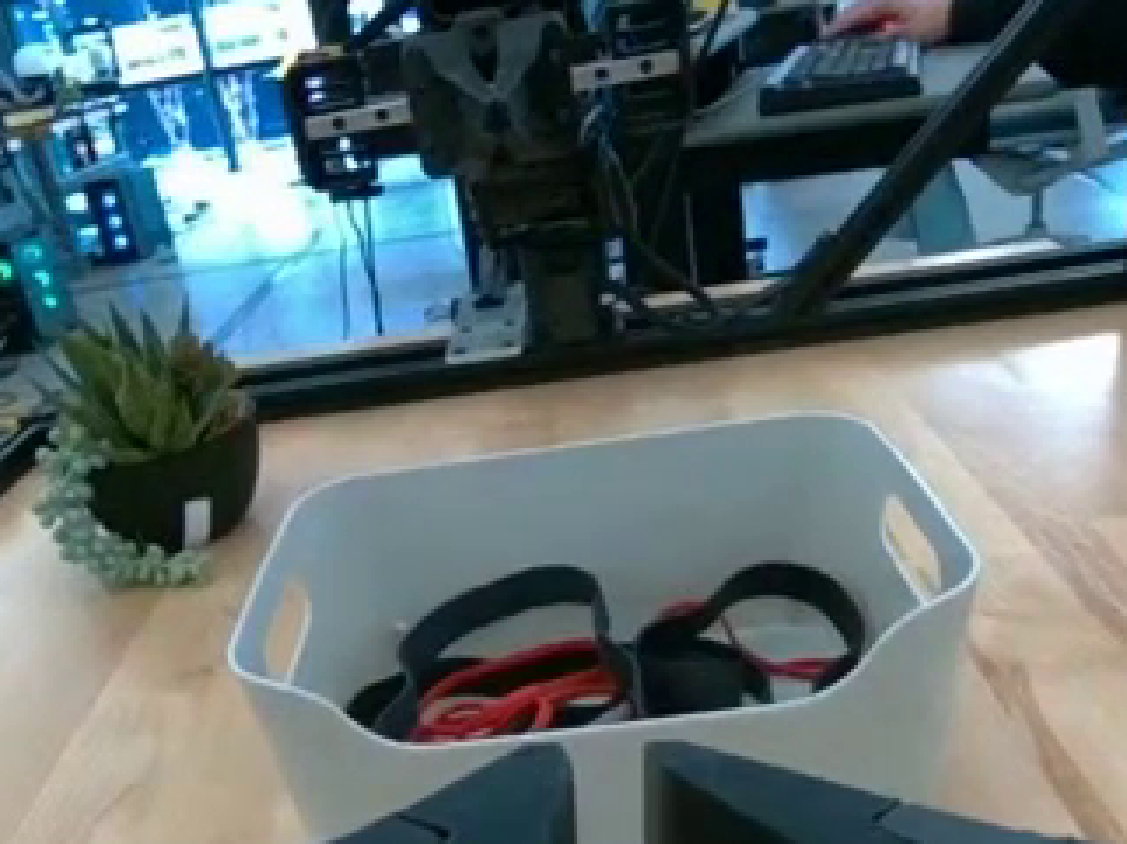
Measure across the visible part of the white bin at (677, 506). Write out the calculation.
Physical size ≈ 17.9 cm
Edge pixels: (256, 710), (967, 610)
Size in pixels = √((967 - 256)² + (710 - 610)²) = 718 px
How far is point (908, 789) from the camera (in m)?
0.303
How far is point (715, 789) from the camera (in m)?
0.085
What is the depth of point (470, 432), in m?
0.665
